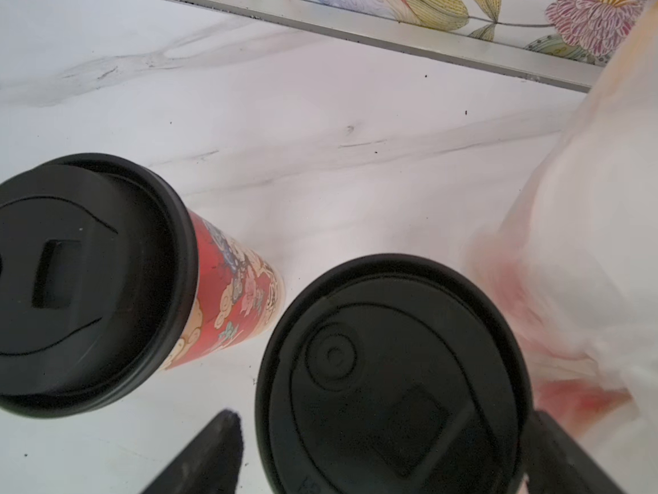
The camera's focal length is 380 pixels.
the red cup at (390,411) less than 30 mm from the end effector fingertips
(Y/N)
Y.

